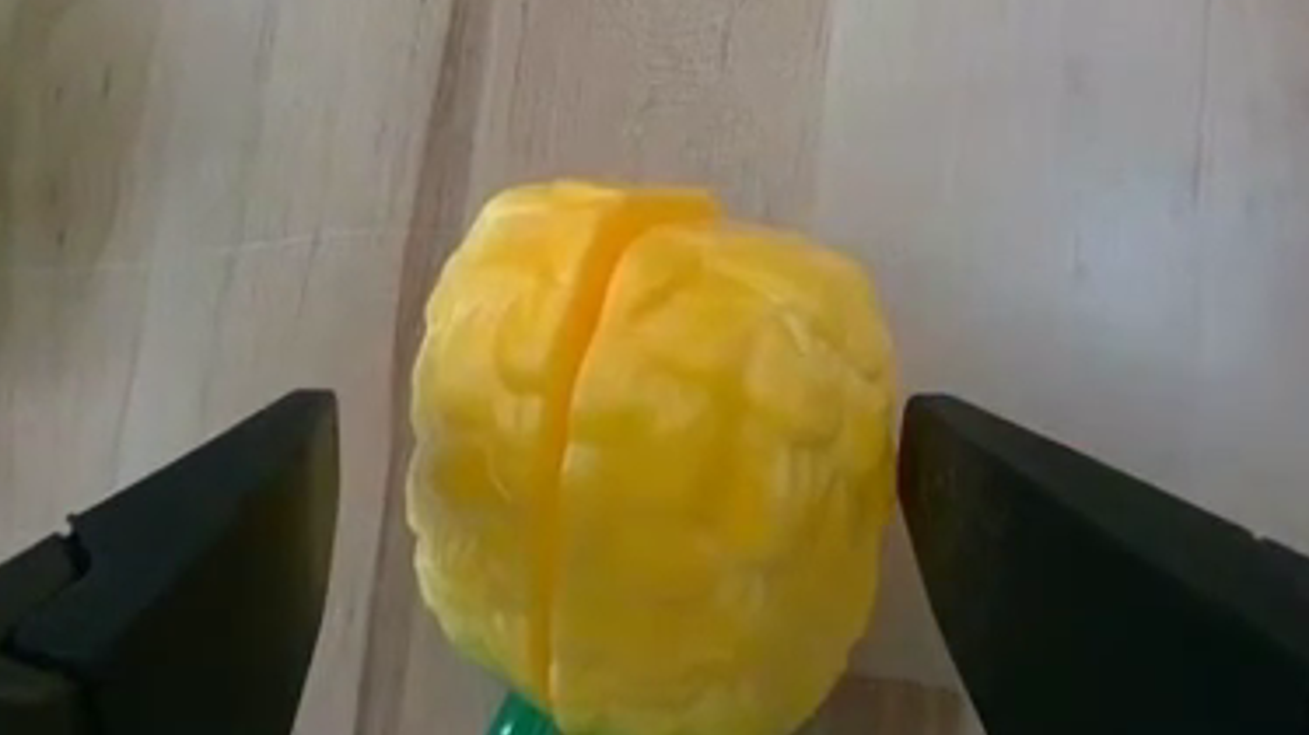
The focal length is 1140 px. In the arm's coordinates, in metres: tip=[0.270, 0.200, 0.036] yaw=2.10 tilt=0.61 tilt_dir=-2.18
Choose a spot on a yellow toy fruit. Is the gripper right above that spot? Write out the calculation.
Yellow toy fruit: pixel (652, 470)
Spot straight below the gripper: (625, 437)
Error right in the picture ≈ 0.004 m
Error up in the picture ≈ -0.003 m
Picture right, in the arm's axes = (cos(yaw), sin(yaw)) = (cos(2.10), sin(2.10)) = (-0.505, 0.863)
Picture up, in the arm's axes = (-sin(yaw), cos(yaw)) = (-0.863, -0.505)
Move = error right · picture right + error up · picture up = 0.004 · (-0.505, 0.863) + (-0.003) · (-0.863, -0.505) = (0.001, 0.005) m
New position = tip + move = (0.270, 0.200) + (0.001, 0.005) = (0.271, 0.205) m
Distance to move = √(0.001² + 0.005²) = 0.005 m
Lined up (within 0.02 m)? 0.005 < 0.02, so yes
